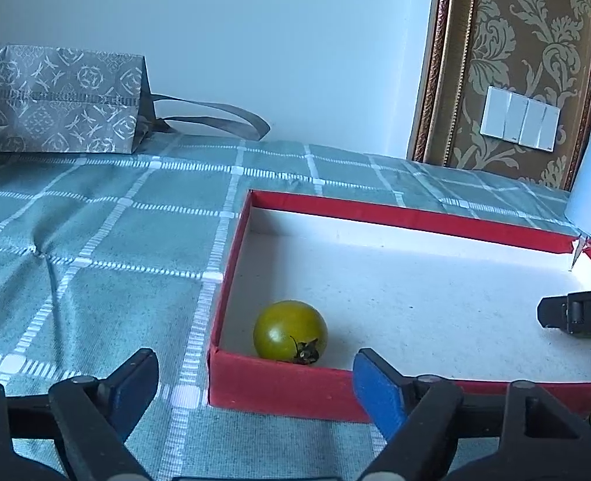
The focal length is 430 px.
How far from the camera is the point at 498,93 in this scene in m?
0.680

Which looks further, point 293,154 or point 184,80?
point 184,80

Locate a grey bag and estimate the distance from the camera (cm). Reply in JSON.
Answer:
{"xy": [47, 103], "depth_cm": 42.9}

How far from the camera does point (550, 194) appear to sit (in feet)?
2.077

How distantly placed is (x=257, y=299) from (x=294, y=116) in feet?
1.707

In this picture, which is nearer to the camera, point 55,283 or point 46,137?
point 55,283

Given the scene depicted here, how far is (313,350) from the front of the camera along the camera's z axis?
0.619 feet

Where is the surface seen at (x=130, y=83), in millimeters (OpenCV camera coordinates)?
(-183, -179, 444)

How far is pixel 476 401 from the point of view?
9.1 cm

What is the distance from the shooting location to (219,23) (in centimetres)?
65.1

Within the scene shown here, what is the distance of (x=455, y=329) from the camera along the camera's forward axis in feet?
0.844

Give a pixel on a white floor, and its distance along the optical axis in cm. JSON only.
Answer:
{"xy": [417, 296], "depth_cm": 28.3}

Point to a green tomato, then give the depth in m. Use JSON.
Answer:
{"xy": [289, 332], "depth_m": 0.189}

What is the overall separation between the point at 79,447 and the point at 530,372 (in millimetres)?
249

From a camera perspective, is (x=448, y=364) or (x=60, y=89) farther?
(x=60, y=89)

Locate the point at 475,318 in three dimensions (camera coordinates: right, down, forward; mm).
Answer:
(121, 51, 271)

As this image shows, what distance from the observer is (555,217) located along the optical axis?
526mm

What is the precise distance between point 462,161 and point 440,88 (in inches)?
5.55

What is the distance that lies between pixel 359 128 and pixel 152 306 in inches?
22.43

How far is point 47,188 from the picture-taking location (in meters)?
0.360
